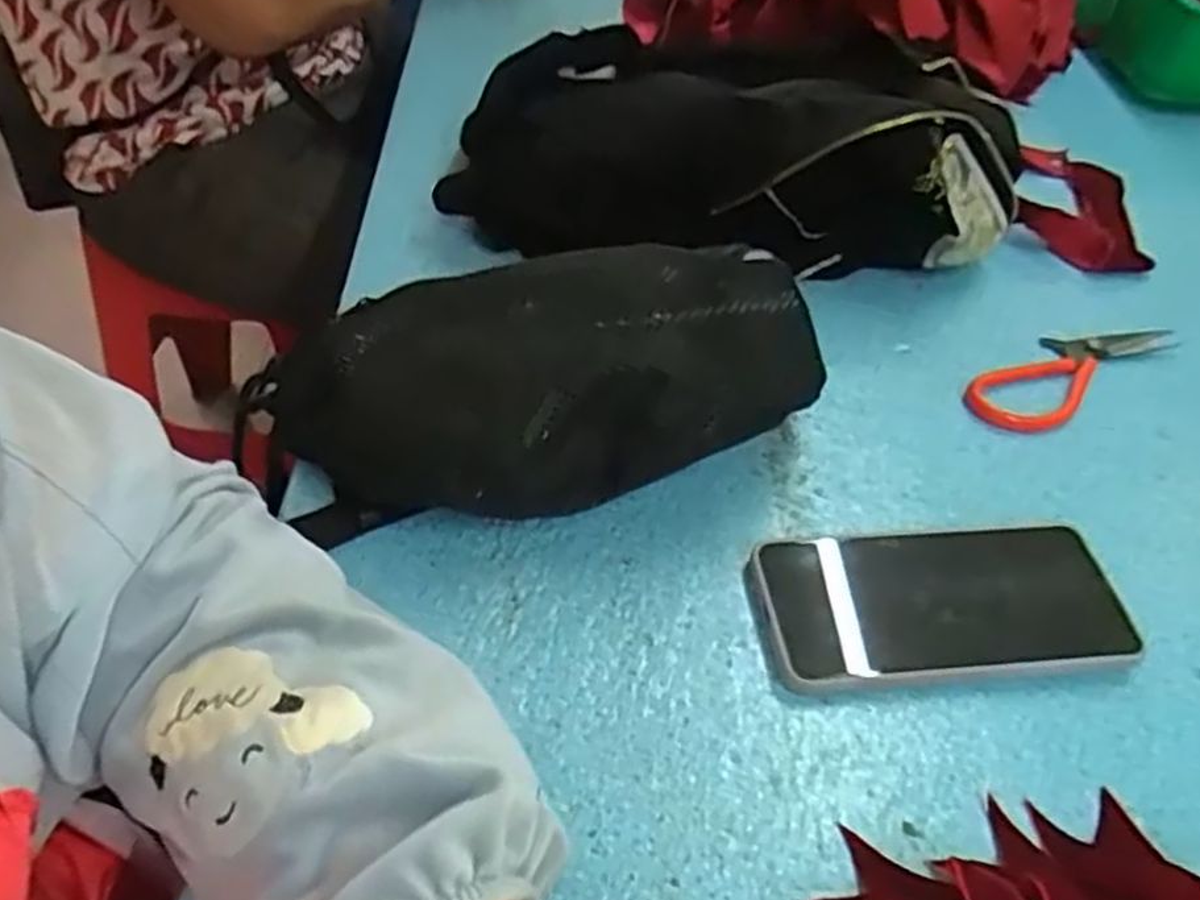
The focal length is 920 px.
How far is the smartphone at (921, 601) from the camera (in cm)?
42.1
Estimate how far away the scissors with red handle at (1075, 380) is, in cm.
54.2
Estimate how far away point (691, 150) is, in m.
0.53
